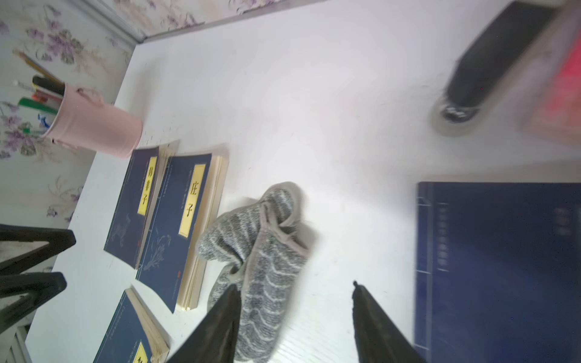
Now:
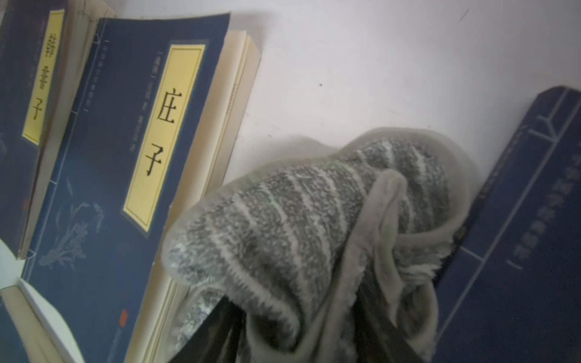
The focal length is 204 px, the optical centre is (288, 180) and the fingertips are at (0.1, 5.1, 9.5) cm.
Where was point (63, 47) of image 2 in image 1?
[156, 171]
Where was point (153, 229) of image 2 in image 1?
[189, 235]
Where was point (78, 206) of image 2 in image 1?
[160, 238]
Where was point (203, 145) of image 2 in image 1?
[206, 201]
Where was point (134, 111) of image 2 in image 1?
[182, 192]
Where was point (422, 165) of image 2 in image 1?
[283, 195]
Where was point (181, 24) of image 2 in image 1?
[197, 157]
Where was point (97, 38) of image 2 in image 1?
[168, 165]
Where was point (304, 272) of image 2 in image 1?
[239, 246]
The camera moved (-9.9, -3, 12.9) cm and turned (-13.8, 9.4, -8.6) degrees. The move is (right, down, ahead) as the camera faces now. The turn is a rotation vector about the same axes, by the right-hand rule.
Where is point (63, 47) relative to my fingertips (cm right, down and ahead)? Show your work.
In image 1: (156, 171)
Lens distortion: small, but non-square pixels can throw off triangulation
Depth ≈ 15.1 cm
Right of the camera ≈ -16.8 cm
Down from the camera ≈ -9.3 cm
Offset = (right, down, depth) - fingertips = (-16.8, -9.3, 15.1) - (0.1, 5.1, 9.5) = (-16.9, -14.4, 5.6) cm
Is that point where the fingertips would close? no
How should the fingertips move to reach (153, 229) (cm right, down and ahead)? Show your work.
In image 1: (189, 235)
Lens distortion: small, but non-square pixels can throw off triangulation
Depth ≈ 11.7 cm
Right of the camera ≈ -7.8 cm
Down from the camera ≈ 2.6 cm
Offset = (right, down, depth) - fingertips = (-7.8, 2.6, 11.7) - (0.1, 5.1, 9.5) = (-7.9, -2.5, 2.2) cm
Is that point where the fingertips would close? no
